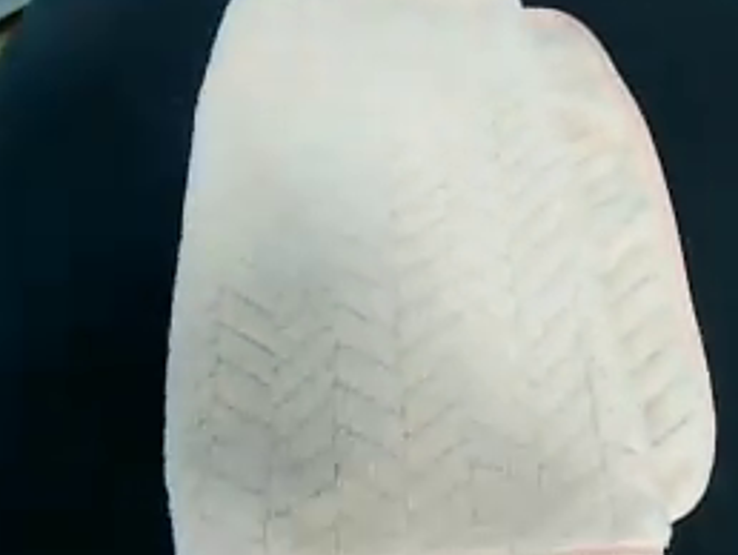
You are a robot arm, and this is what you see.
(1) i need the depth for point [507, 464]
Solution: 8.3 in
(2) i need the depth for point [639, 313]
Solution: 9.6 in
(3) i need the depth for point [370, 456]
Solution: 8.6 in
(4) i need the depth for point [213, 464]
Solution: 8.9 in
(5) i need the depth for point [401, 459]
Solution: 8.5 in
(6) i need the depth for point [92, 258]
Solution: 13.2 in
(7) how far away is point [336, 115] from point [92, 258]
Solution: 6.4 in
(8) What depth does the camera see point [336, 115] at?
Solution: 12.0 in
